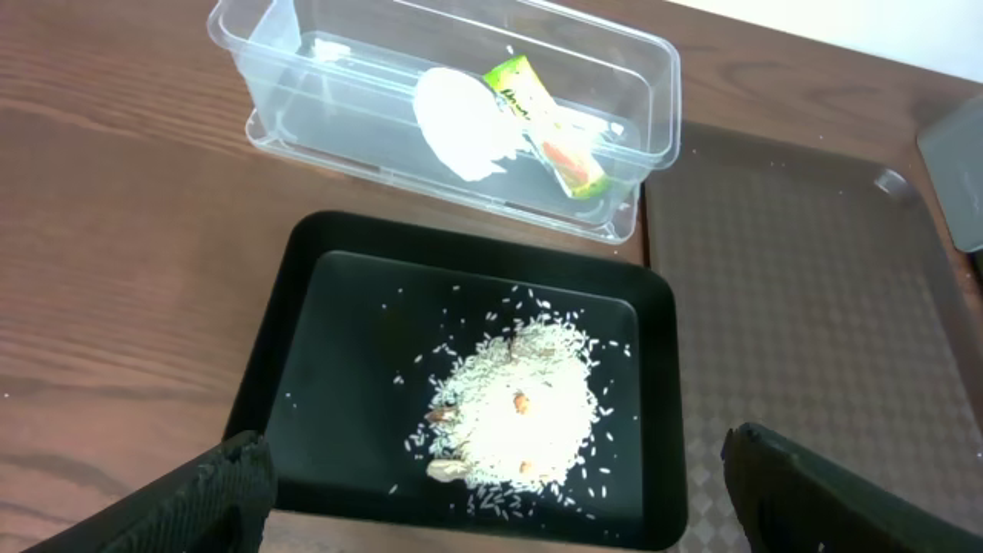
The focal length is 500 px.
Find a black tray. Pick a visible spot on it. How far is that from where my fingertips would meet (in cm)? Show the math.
Where the fingertips would meet: pixel (490, 454), depth ≈ 9.5 cm
Black tray: pixel (374, 277), depth ≈ 36.7 cm
Ahead = object depth - fingertip depth = 36.7 - 9.5 = 27.2 cm
Right of the fingertips ≈ -8.8 cm
Down from the fingertips ≈ -3.4 cm
Straight-line distance = √(ahead² + right² + down²) = √(27.2² + (-8.8)² + (-3.4)²) = 28.8 cm
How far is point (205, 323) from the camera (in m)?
0.33
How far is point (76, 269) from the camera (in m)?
0.34
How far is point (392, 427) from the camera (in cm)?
32.3
